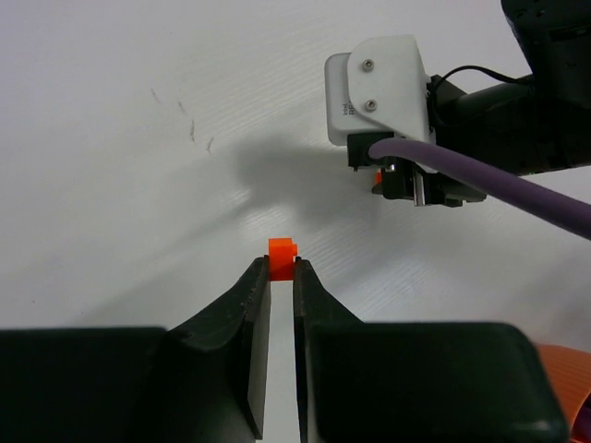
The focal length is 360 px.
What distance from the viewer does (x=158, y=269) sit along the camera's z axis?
0.937ft

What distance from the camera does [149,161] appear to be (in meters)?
0.287

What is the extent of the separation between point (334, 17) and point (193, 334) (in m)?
0.345

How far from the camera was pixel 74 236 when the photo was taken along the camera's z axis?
0.884ft

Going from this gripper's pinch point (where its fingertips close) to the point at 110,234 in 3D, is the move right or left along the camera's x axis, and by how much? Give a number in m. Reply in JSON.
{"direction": "left", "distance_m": 0.138}

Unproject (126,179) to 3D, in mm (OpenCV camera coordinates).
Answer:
(-135, -33, 281)

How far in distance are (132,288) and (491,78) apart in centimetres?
41.1

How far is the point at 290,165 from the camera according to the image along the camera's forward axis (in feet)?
1.050

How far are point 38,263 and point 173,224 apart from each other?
9.8 cm

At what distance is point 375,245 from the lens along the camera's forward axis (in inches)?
13.45

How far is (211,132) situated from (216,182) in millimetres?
42

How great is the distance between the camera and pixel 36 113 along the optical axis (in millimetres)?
265

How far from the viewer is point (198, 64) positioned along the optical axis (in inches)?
11.80

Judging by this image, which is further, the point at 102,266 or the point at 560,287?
the point at 560,287

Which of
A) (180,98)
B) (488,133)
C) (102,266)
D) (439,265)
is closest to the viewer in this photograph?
(488,133)

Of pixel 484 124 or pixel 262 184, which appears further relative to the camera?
pixel 262 184

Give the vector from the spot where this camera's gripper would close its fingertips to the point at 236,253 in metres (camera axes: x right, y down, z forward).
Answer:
(-0.045, 0.008, 0.155)

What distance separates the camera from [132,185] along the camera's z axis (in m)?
0.282

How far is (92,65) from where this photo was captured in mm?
277

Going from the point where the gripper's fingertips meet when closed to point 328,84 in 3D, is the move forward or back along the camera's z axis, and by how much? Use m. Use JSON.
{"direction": "forward", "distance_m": 0.026}

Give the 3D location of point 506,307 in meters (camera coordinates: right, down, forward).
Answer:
(0.223, 0.092, 0.385)

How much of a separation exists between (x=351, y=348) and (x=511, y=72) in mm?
466

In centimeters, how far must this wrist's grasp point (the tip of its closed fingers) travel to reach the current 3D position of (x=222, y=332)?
7.6

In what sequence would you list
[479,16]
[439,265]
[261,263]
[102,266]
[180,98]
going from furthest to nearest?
[479,16]
[439,265]
[180,98]
[102,266]
[261,263]

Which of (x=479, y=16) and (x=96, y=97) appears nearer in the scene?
(x=96, y=97)

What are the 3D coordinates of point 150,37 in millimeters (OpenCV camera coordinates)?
(-120, -149, 289)

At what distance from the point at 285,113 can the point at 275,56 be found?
5.1cm
